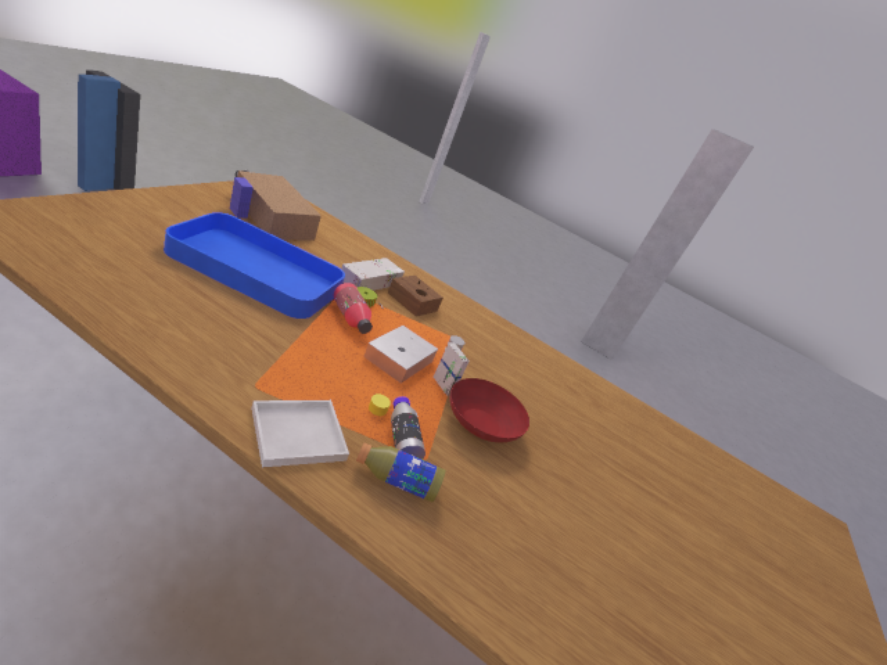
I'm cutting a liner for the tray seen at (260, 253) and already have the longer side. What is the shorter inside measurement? 19.7 centimetres
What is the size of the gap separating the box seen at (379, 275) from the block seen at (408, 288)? 1.9 centimetres
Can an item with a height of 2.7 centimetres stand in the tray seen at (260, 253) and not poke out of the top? yes
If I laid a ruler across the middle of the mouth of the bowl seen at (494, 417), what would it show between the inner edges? 16.2 centimetres
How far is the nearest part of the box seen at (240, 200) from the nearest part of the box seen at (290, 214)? 1.3 centimetres
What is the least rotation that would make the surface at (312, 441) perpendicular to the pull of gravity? 0 degrees
